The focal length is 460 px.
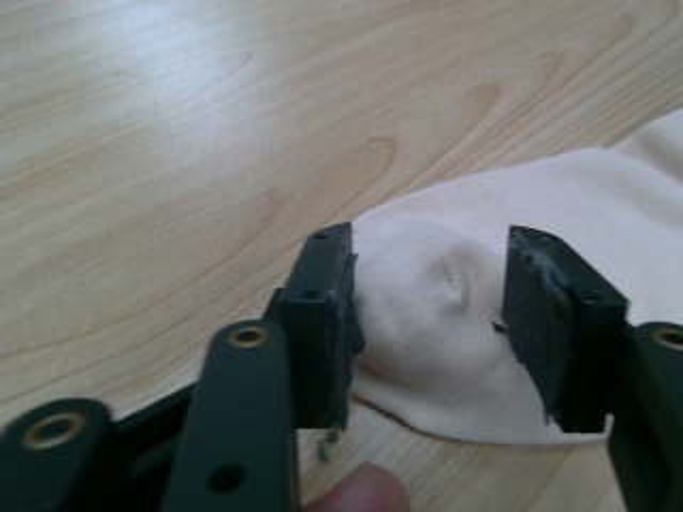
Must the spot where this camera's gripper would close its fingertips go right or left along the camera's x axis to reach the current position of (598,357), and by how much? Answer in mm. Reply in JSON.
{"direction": "right", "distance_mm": 21}

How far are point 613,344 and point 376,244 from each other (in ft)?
0.18

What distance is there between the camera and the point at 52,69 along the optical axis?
0.17 m

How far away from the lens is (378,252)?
0.345 ft

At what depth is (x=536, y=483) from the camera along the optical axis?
0.10m

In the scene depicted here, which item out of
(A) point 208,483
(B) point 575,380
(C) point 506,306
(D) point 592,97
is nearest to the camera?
(A) point 208,483

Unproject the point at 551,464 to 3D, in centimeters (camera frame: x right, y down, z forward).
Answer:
(4.9, 4.9, 10.3)

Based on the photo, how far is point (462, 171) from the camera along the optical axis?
0.481 feet

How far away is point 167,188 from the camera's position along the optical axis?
14.3 centimetres

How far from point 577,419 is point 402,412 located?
0.139 feet

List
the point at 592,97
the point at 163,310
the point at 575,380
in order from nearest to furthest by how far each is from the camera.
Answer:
the point at 575,380 < the point at 163,310 < the point at 592,97

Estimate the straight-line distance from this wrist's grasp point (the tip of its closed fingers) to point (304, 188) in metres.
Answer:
0.05

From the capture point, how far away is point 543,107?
16.2 centimetres

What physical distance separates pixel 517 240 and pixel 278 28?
0.448ft

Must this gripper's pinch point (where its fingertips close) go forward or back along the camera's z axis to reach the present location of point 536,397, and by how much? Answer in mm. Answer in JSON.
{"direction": "back", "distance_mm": 19}

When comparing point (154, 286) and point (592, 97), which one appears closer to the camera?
point (154, 286)

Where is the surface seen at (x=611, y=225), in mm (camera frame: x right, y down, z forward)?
(82, -9, 134)

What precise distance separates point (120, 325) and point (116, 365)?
10 millimetres

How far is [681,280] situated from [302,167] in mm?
118

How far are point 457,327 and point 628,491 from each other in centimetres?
4.1

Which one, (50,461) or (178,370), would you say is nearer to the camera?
(50,461)

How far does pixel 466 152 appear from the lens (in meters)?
0.15

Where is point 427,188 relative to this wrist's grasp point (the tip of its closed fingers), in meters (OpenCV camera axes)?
(0.007, -0.028, 0.030)

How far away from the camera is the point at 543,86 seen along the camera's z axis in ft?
0.55

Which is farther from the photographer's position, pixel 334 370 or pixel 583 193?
pixel 583 193

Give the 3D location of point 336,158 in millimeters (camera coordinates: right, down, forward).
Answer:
(-1, -31, 149)

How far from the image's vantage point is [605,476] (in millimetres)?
102
